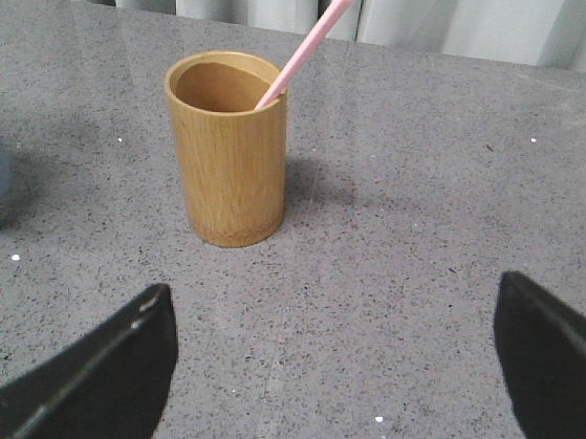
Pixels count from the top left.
gap between jaw tips and the yellow-brown bamboo cylinder at (228, 151) (centimeters)? Roughly is fine.
=> The Euclidean distance from the gripper fingertips to the yellow-brown bamboo cylinder at (228, 151) is 24 centimeters.
How big is the sideways gap from the hand to the pale pink chopstick at (303, 46), and which way (centimeters)? Roughly is fine.
=> The left/right displacement of the pale pink chopstick at (303, 46) relative to the tool tip is 2 centimeters to the left.
Does the robot need to move its hand up or down, as its camera sees things, to point at the pale pink chopstick at (303, 46)?
=> To be aimed dead at the pale pink chopstick at (303, 46), I should move in my camera view up.
